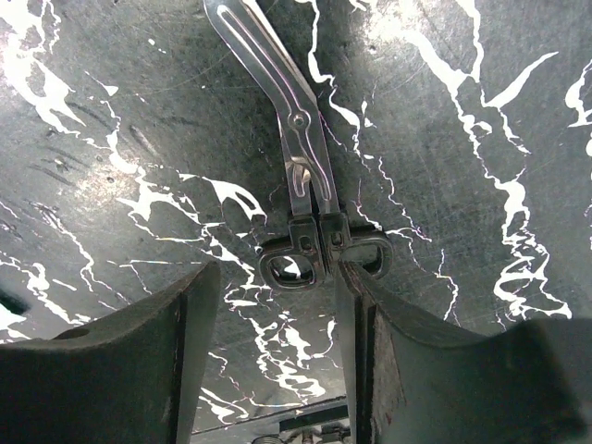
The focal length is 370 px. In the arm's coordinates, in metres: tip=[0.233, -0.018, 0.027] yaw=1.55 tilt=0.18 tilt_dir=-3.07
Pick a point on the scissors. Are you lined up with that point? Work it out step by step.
Scissors: at (321, 235)
Spot straight below the gripper: (278, 238)
Offset right in the picture ≈ 0.019 m
Offset up in the picture ≈ 0.003 m
Picture right, in the arm's axes = (cos(yaw), sin(yaw)) = (cos(1.55), sin(1.55)) = (0.021, 1.000)
Picture up, in the arm's axes = (-sin(yaw), cos(yaw)) = (-1.000, 0.021)
Move = offset right * picture right + offset up * picture up = 0.019 * (0.021, 1.000) + 0.003 * (-1.000, 0.021) = (-0.003, 0.019) m
New position = tip + move = (0.233, -0.018) + (-0.003, 0.019) = (0.230, 0.001) m
Length of the move = sqrt((-0.003)^2 + 0.019^2) = 0.019 m
Lined up (within 0.02 m)? 0.019 < 0.02, so yes
